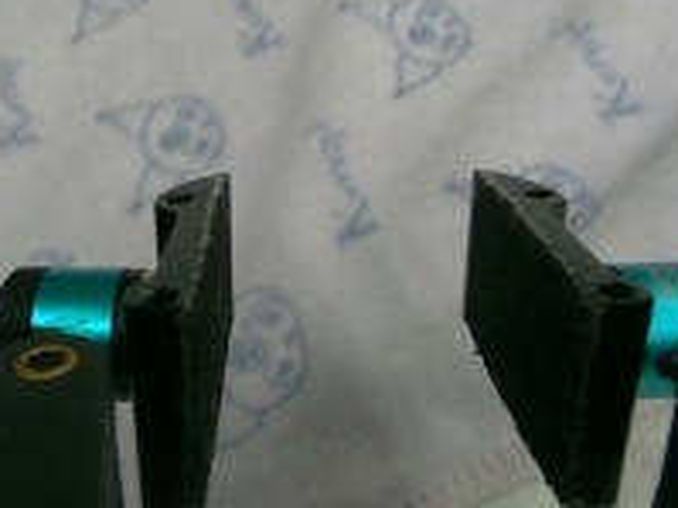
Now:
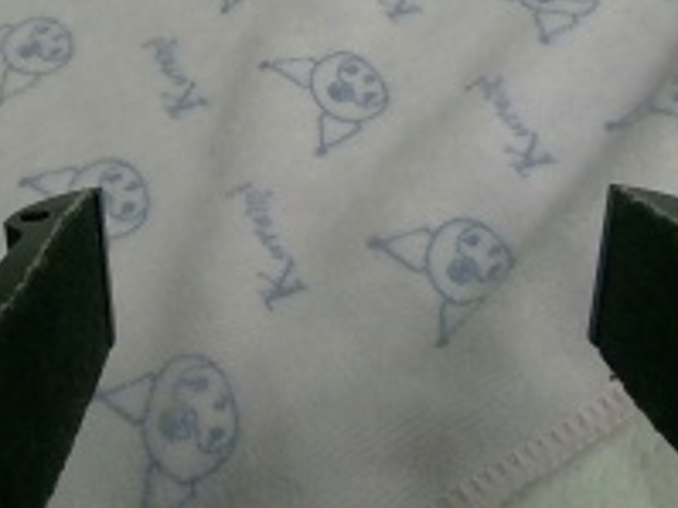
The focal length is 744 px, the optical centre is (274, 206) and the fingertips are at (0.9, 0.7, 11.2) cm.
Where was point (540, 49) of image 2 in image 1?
out of view
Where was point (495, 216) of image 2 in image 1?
[579, 163]
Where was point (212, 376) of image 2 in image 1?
[283, 311]
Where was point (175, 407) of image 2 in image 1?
[246, 340]
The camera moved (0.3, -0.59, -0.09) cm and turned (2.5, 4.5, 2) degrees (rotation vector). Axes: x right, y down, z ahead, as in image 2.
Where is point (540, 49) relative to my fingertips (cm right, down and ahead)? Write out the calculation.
Match in image 1: out of view, so can't triangulate
Depth by eye: about 17.6 cm
Right of the camera = (x - centre x) * depth / focal length = (540 - 274) * 17.6 / 744 = 6.3 cm
Down from the camera = (y - centre y) * depth / focal length = (49 - 206) * 17.6 / 744 = -3.7 cm
From the fingertips = (right, down, depth) - fingertips = (6.3, -3.7, 17.6) - (0.9, 0.7, 11.2) = (5.4, -4.4, 6.4) cm
Between the fingers? no
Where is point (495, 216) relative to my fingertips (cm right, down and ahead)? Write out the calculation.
Match in image 1: (579, 163)
Lens distortion: small
With the camera's turn undone = (579, 163) rotated by (-2.5, -4.5, -2) degrees = (511, 187)
Disparity in y = 187 - 216 = -29 px
Pixels from centre = 187 - 206 = -19 px
Depth = (focal length * move down - pixels from centre * move ahead) / disparity = (744 * (-0.59) - (-19) * (-0.09)) / (-29) = (-438.96 - 1.71) / (-29) = -440.67 / (-29) = 15.2 cm
Right of the camera = (x - centre x) * depth / focal length = (495 - 274) * 15.2 / 744 = 4.5 cm
Down from the camera = (y - centre y) * depth / focal length = (216 - 206) * 15.2 / 744 = 0.2 cm
From the fingertips = (right, down, depth) - fingertips = (4.5, 0.2, 15.2) - (0.9, 0.7, 11.2) = (3.6, -0.5, 4.0) cm
Between the fingers? no
